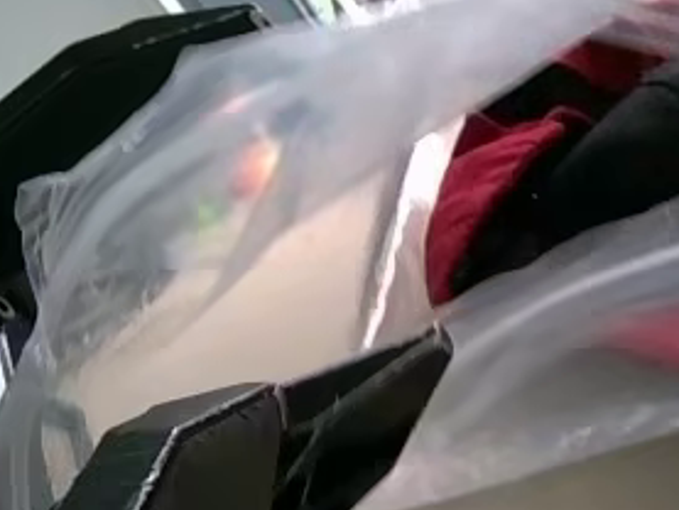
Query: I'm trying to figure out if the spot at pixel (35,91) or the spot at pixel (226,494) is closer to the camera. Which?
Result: spot at pixel (226,494)
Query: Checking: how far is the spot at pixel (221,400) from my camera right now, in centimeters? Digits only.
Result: 9.5
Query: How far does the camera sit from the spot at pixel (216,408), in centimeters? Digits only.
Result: 9.0
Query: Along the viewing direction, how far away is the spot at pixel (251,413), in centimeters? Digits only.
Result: 9.4
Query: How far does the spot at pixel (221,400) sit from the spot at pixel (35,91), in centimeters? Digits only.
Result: 10.4
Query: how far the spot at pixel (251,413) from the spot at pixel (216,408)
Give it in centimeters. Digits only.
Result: 0.5
